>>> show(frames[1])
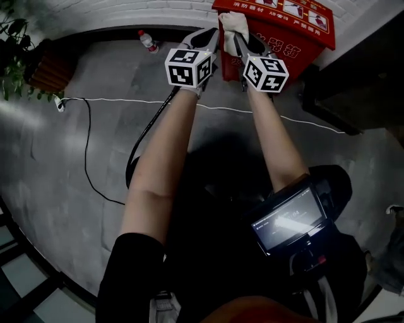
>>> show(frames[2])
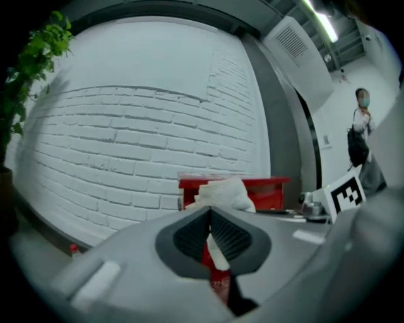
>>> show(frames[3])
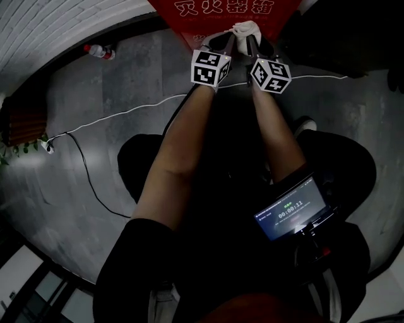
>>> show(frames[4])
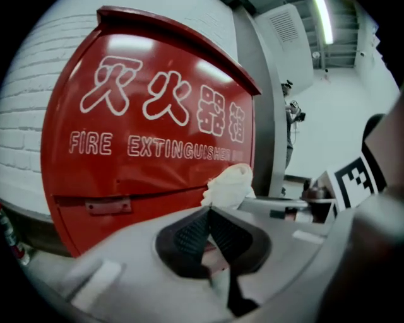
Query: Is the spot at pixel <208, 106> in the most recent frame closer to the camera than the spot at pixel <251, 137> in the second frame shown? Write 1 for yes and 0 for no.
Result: 1
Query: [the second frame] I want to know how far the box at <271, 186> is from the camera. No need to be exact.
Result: Around 25 centimeters
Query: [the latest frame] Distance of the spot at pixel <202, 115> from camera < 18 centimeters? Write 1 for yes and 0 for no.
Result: 1
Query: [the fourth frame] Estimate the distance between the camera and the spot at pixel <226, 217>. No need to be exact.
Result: Around 8 centimeters
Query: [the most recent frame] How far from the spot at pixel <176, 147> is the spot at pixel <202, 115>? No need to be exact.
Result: Around 5 centimeters
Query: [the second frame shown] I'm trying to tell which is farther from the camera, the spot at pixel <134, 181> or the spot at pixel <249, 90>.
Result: The spot at pixel <249, 90>
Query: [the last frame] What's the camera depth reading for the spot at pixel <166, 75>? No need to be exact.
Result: Around 8 centimeters
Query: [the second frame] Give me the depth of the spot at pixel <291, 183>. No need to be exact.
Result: Around 39 centimeters
